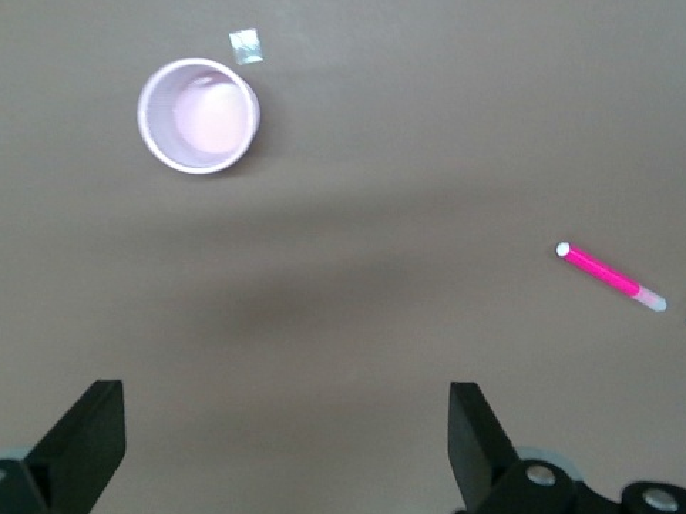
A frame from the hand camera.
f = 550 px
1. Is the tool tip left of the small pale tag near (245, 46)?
No.
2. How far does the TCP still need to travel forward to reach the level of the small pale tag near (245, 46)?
Roughly 37.4 centimeters.
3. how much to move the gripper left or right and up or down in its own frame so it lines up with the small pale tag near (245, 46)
Left by 6.4 centimeters, then up by 16.2 centimeters.
